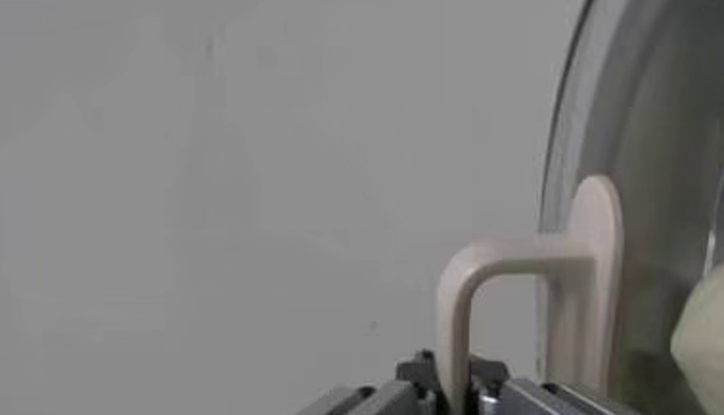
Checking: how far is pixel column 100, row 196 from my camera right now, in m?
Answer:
0.534 meters
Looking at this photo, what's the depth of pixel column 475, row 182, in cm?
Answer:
51.8 centimeters
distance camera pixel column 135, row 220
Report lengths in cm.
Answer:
53.3 centimeters
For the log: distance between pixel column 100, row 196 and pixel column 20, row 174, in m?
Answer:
0.068 meters
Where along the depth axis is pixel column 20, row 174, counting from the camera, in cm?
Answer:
53.9 centimeters
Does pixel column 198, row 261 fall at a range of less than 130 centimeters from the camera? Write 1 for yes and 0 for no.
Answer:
1
